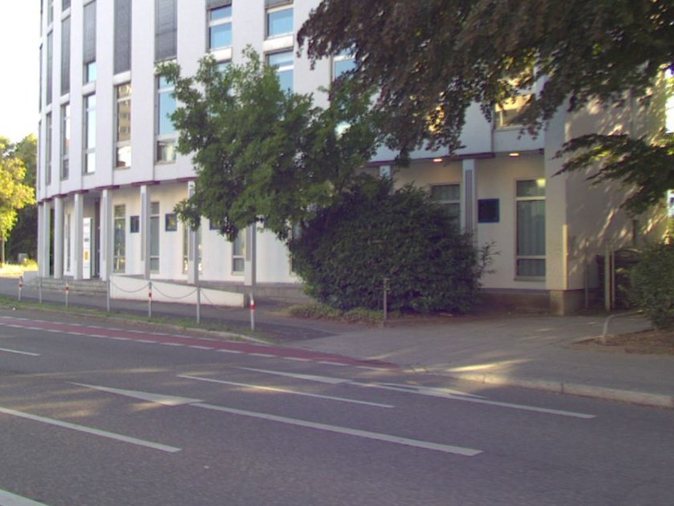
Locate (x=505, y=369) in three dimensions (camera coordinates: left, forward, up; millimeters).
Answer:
(-2166, 11487, -1504)

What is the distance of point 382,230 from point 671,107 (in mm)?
19490

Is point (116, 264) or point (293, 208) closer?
point (293, 208)

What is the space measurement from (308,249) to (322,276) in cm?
92

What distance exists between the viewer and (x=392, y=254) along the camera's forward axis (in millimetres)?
18789

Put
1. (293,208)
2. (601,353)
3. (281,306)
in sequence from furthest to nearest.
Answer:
(281,306) → (293,208) → (601,353)

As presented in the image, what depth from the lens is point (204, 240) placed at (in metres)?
28.6

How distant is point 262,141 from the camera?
17793 mm

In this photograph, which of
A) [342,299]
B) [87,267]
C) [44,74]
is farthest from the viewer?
[44,74]

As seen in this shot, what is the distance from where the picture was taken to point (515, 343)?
14827mm

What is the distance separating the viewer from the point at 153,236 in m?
30.4

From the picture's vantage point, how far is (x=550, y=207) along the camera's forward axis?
20.7 metres

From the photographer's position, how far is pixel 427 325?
17.7m

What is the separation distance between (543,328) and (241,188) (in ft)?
27.5

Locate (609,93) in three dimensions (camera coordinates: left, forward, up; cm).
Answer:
(-321, 1060, 188)

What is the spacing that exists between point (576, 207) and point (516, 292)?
8.25ft

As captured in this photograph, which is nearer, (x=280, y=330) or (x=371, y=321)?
(x=280, y=330)

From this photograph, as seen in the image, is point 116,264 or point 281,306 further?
point 116,264

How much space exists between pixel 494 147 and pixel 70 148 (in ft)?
70.8

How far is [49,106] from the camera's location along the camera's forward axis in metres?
34.1

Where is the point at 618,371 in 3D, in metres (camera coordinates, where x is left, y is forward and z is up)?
(-3.55, 11.46, -1.49)

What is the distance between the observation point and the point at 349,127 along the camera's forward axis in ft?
67.6

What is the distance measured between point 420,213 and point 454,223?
1.00 meters
